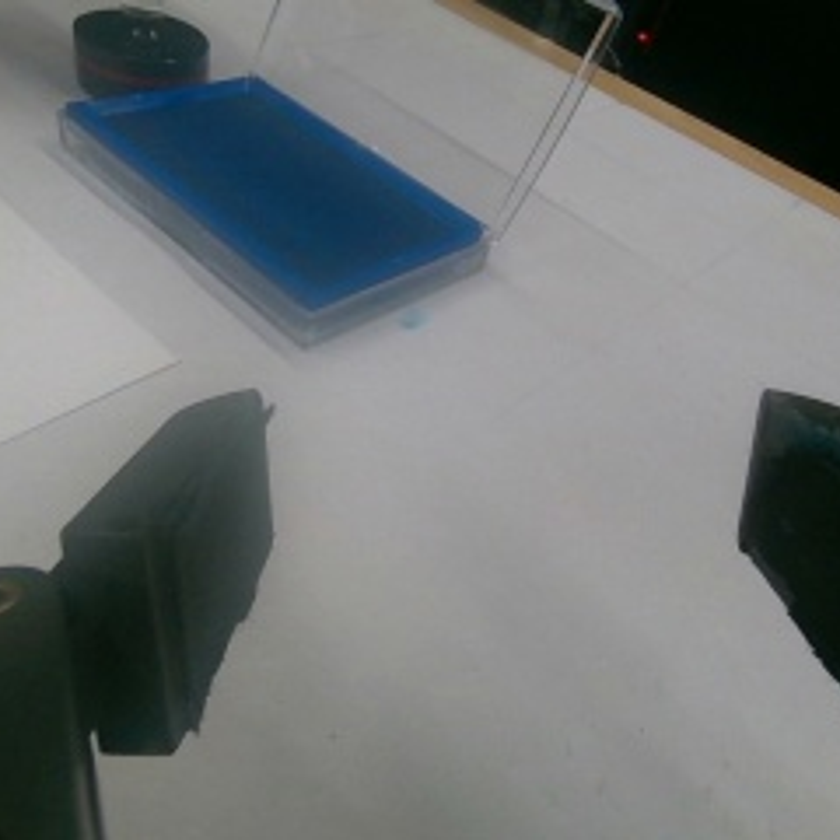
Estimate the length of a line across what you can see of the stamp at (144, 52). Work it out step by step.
Real size ≈ 5.0 cm
Opposite edges: (75, 52), (208, 52)
Apparent size = 208 − 75 = 133 px
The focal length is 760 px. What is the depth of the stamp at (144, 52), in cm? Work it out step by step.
Depth = focal length × real size / apparent size = 760 × 5.0 / 133 = 28.6 cm
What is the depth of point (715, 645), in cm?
18.5
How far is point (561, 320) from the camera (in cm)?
27.1
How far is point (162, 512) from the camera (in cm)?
6.8
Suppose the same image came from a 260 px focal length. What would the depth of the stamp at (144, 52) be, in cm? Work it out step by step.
Depth = focal length × real size / apparent size = 260 × 5.0 / 133 = 9.8 cm
